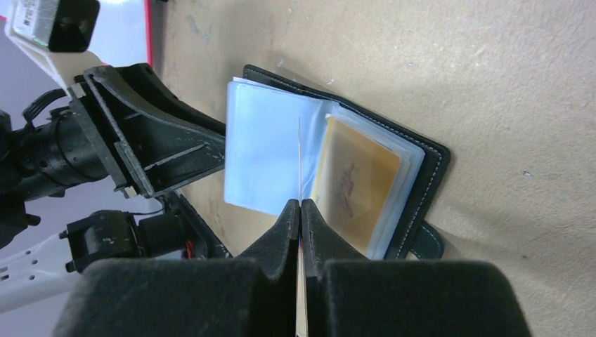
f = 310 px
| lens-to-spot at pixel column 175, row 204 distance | 50 cm |
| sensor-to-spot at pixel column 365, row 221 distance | 18 cm |
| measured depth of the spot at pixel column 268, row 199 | 22 cm |
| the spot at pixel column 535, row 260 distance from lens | 12 cm |
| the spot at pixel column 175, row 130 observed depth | 23 cm |
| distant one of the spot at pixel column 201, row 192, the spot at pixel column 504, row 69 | The spot at pixel column 201, row 192 |
